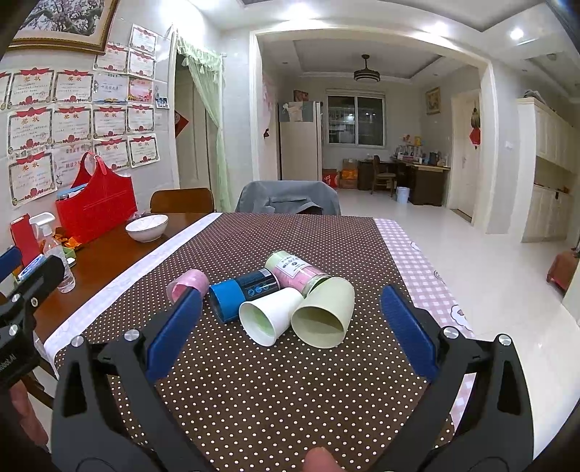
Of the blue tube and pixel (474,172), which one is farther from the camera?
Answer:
pixel (474,172)
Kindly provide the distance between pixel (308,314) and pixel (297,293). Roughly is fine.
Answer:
around 39 mm
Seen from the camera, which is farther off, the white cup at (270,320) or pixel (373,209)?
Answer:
pixel (373,209)
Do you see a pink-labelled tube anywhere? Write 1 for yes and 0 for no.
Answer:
1
